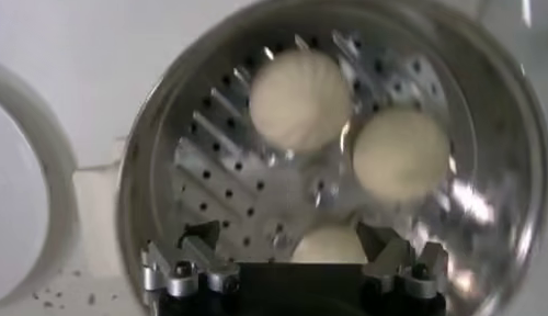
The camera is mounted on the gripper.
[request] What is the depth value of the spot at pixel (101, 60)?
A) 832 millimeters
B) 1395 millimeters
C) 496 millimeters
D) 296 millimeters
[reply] D) 296 millimeters
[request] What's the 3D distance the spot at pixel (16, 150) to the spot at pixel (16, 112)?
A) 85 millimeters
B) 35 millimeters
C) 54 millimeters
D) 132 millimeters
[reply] B) 35 millimeters
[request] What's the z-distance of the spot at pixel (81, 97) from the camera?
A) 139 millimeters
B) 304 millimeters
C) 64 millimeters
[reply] B) 304 millimeters
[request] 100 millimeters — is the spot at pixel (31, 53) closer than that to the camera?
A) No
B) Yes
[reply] A) No
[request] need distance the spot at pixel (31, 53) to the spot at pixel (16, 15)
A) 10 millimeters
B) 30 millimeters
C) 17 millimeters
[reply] B) 30 millimeters
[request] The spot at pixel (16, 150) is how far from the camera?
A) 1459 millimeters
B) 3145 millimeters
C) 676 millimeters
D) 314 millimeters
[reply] D) 314 millimeters
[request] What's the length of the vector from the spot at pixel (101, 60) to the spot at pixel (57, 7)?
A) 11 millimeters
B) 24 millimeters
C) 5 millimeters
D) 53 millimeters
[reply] D) 53 millimeters
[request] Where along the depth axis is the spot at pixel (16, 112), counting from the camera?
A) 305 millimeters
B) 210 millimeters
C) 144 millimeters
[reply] A) 305 millimeters
